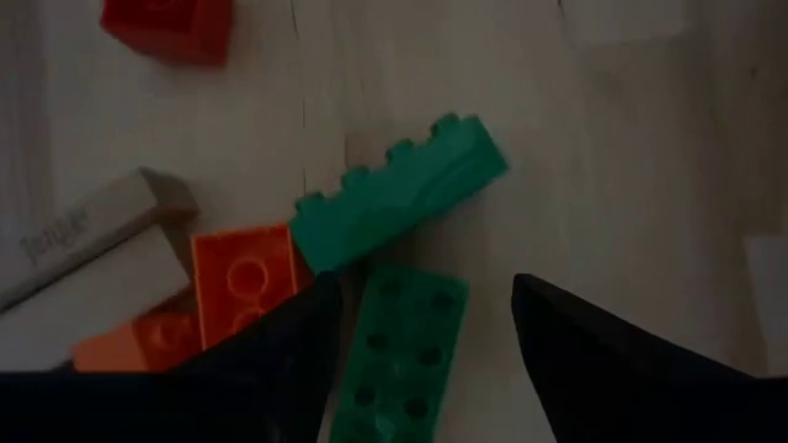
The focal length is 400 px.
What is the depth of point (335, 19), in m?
0.15
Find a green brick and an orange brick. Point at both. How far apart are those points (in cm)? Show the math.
Green brick: at (434, 174), depth: about 11.5 cm
Orange brick: at (253, 272), depth: about 12.5 cm
Difference across the image: about 6.3 cm
Depth difference = 12.5 - 11.5 = 1.0 cm
Distance = sqrt(difference across the image^2 + depth difference^2) = sqrt(6.3^2 + 1.0^2) = 6.4 cm
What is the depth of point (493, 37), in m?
0.15
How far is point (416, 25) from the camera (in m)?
0.15
